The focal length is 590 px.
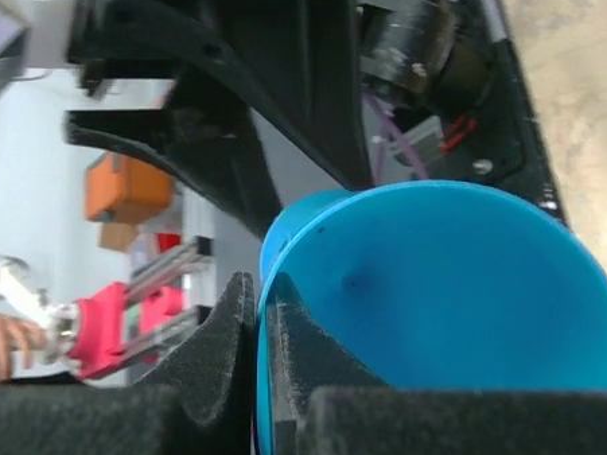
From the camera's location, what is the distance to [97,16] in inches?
8.00

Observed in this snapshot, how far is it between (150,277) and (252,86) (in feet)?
2.703

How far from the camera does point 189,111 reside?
304 mm

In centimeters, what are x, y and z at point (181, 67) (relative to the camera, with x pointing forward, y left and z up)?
(27.7, 5.9, 7.7)

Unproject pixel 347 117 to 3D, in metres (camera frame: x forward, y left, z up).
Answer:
(0.236, -0.017, 0.044)

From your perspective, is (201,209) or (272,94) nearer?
(272,94)

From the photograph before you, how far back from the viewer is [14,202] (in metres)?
2.498

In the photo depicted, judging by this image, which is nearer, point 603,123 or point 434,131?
point 603,123

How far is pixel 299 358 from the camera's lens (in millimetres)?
89

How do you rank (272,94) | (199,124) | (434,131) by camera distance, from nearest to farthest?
(272,94) → (199,124) → (434,131)

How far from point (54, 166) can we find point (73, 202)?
0.192 m

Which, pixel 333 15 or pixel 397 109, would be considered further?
pixel 397 109

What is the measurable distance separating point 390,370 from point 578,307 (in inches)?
2.11

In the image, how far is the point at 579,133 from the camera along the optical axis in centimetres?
46.9

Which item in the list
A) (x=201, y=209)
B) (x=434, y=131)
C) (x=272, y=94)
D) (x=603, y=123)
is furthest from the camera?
(x=201, y=209)

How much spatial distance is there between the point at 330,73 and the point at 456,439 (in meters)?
0.215

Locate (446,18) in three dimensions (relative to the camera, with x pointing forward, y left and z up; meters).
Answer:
(0.454, -0.109, 0.161)

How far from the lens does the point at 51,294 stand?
250.9cm

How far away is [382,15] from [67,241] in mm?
2453

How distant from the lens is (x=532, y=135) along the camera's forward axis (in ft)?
1.632

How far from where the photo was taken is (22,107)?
2.643 meters

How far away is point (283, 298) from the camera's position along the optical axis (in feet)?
0.397

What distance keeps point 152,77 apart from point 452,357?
0.654 ft
